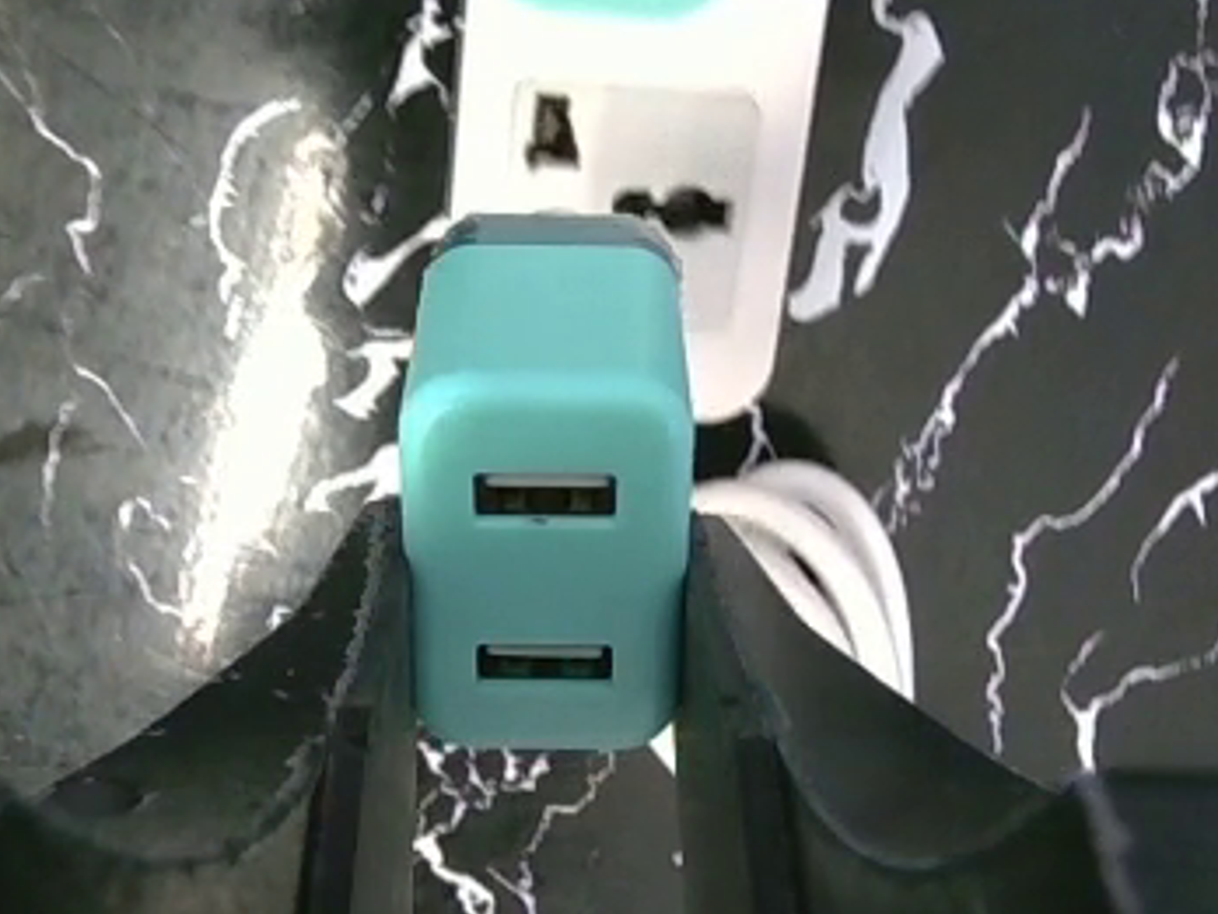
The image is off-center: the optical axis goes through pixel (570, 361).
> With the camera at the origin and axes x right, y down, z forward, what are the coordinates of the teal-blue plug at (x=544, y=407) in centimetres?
(-0.2, 0.4, 11.6)
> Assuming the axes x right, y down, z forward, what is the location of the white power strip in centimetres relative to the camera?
(0.2, -3.4, 18.8)
